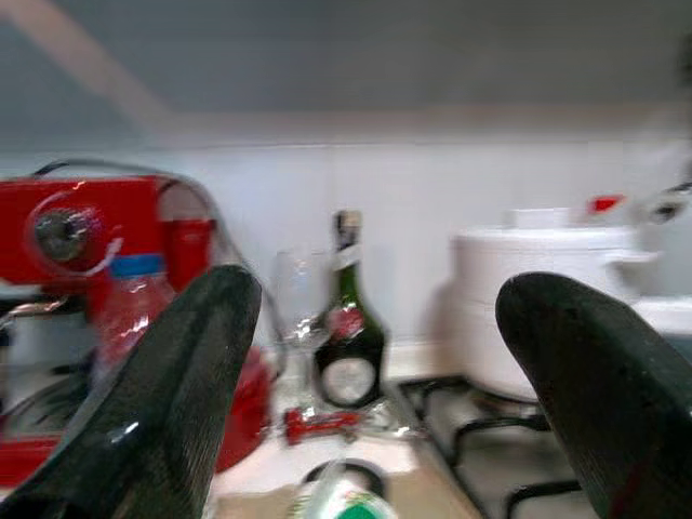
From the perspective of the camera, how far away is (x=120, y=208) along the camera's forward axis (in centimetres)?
40.0

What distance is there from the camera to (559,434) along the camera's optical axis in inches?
3.15

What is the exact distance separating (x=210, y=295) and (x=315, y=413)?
417 millimetres

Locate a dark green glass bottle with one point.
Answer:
(348, 336)

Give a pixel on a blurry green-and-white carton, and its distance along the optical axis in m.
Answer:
(337, 501), 0.252 m

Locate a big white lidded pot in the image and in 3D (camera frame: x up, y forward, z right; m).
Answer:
[517, 255], at (0.001, 0.447, 0.179)

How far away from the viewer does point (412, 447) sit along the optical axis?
1.343 ft

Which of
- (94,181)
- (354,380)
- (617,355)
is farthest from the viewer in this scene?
(354,380)

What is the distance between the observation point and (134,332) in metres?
0.27

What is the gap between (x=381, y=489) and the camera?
0.34 m

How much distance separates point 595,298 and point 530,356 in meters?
0.02

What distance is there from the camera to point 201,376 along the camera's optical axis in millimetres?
66

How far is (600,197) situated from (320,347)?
0.52 metres

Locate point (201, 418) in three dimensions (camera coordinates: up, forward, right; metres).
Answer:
(-0.025, 0.066, -0.022)

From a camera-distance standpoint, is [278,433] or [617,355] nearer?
[617,355]

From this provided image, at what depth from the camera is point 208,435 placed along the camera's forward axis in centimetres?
7.0

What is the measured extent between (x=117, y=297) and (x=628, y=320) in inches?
10.79

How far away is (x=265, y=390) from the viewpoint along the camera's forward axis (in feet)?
1.54

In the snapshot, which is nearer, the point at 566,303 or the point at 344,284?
the point at 566,303

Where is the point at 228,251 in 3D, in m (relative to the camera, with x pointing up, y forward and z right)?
(0.007, 0.592, -0.157)
